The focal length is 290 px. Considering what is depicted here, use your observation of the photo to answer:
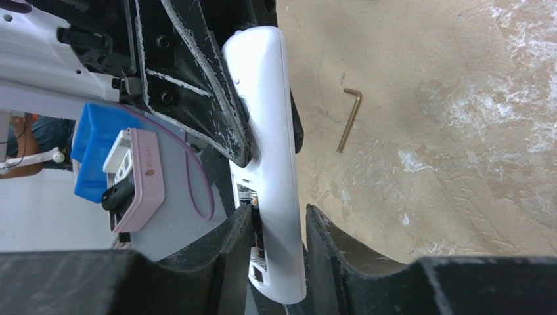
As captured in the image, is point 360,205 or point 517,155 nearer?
point 517,155

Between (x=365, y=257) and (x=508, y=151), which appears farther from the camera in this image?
(x=508, y=151)

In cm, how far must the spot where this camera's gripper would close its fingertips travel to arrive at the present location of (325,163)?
15.5

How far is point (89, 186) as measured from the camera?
2.364 ft

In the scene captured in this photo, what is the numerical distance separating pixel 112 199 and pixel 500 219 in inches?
27.20

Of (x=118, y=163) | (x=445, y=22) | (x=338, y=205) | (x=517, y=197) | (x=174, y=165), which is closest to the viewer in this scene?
(x=517, y=197)

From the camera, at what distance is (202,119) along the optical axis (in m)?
0.147

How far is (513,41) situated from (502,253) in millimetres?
142

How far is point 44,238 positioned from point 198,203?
8.327ft

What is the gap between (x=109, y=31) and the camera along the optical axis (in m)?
0.235

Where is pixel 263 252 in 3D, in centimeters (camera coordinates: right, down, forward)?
(-1.0, 4.7, 14.5)

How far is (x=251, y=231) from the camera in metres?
0.102

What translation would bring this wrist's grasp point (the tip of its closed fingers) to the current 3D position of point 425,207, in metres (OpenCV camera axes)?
(0.112, 0.010, 0.072)

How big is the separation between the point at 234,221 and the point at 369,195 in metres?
0.173

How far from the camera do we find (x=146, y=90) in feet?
0.515

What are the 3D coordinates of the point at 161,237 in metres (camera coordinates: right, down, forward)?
(-0.246, 0.153, 0.573)

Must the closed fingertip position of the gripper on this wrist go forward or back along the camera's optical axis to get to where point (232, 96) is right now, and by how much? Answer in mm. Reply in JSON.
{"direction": "back", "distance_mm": 24}

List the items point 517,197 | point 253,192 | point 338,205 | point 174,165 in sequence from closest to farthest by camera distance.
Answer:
1. point 253,192
2. point 517,197
3. point 338,205
4. point 174,165

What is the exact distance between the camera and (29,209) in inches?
88.76

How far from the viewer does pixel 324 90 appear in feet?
1.006

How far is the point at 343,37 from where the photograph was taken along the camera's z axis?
0.969 ft

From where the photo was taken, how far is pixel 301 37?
0.342 meters

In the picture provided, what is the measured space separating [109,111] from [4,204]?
2326mm

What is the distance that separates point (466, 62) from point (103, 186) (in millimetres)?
816

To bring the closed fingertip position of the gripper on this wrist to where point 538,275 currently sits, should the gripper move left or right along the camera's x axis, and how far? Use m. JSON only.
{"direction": "right", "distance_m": 0.031}

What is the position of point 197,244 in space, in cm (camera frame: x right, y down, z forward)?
(-2.7, 2.6, 9.0)

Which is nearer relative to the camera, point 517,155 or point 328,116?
point 517,155
